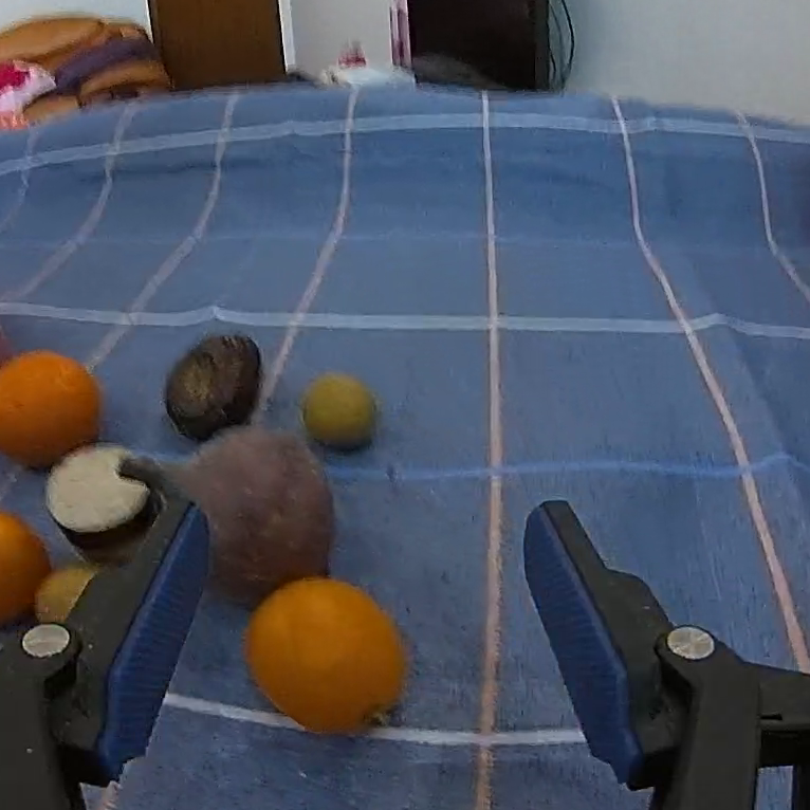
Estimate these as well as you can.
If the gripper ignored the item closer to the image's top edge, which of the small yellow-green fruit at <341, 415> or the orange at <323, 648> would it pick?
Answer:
the orange
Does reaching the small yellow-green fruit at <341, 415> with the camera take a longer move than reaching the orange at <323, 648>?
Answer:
yes
